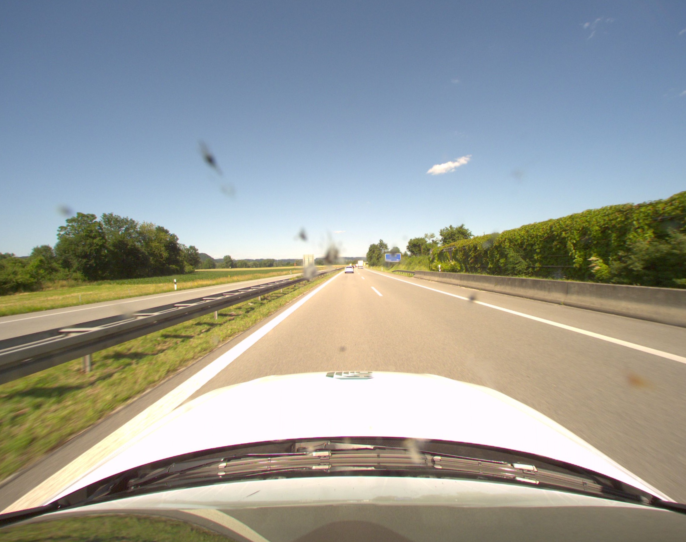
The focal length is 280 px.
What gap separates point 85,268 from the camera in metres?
64.4

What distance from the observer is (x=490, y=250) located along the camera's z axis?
19.1 metres

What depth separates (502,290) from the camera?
14.6 m

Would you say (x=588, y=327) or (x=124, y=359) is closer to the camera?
(x=124, y=359)

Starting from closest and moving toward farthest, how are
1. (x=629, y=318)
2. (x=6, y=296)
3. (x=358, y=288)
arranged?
(x=629, y=318) < (x=358, y=288) < (x=6, y=296)

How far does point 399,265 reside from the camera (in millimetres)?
68189

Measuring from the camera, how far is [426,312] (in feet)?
29.3

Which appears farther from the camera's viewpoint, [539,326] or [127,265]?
[127,265]

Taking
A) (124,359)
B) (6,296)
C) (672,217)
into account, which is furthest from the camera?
(6,296)

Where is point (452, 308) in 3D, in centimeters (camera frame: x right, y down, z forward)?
(379, 126, 985)

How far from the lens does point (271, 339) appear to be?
19.3 feet

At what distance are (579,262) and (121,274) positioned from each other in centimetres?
9353

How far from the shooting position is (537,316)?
26.6ft

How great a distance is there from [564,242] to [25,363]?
54.3 feet

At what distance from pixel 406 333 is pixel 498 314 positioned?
3985 millimetres

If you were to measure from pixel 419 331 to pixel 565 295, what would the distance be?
7695 mm

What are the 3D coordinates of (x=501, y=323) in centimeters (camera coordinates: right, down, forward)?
(403, 130, 719)

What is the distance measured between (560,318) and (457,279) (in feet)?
44.9

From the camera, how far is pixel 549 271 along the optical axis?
46.2ft

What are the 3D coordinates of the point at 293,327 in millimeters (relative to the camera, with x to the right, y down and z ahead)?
(-1187, 1364, 6997)

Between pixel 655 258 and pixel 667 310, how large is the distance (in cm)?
215

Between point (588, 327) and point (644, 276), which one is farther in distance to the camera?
point (644, 276)

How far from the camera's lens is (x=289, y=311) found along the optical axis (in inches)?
375
